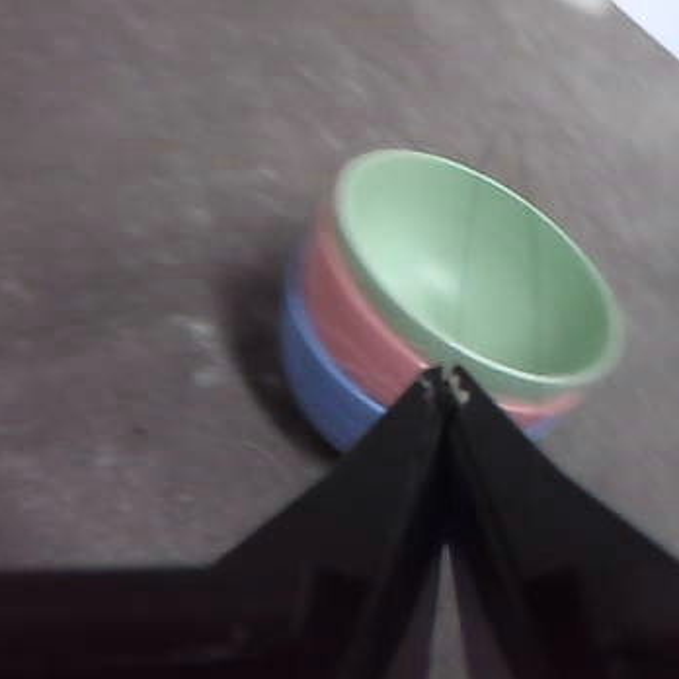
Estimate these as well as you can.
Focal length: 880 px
The lateral correction needed for the red bowl at (x=336, y=301) is to the left.
The lateral correction needed for the blue bowl at (x=315, y=379) is to the left.
Projected onto the approach axis, the distance from the fingertips to the red bowl at (x=336, y=301) comes to 0.213 m.
